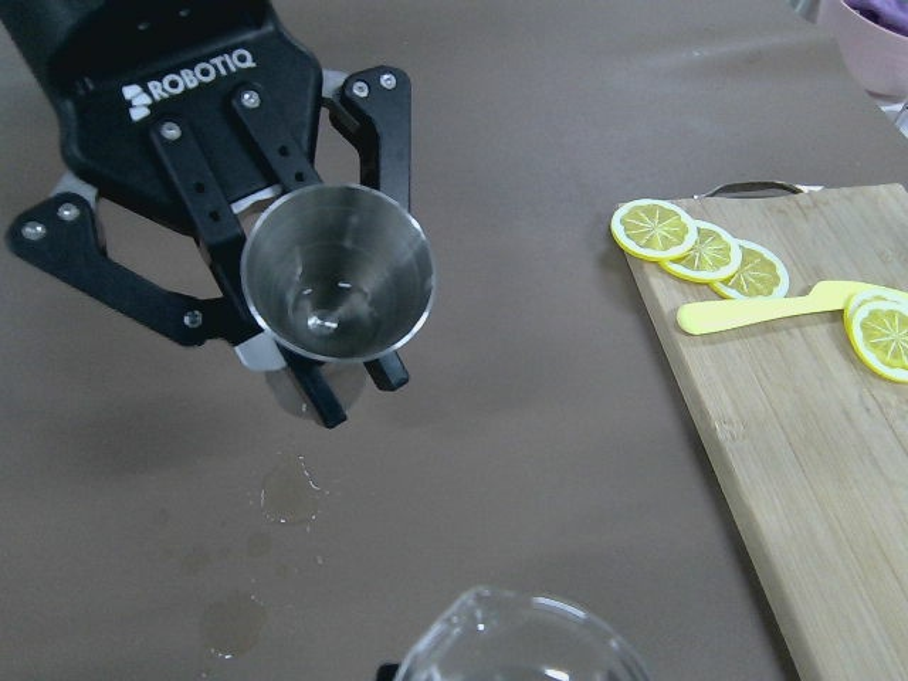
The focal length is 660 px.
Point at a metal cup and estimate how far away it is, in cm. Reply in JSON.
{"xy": [335, 266], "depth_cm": 20.2}
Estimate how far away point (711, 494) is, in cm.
36.8
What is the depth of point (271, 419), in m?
0.371
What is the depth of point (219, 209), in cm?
20.4
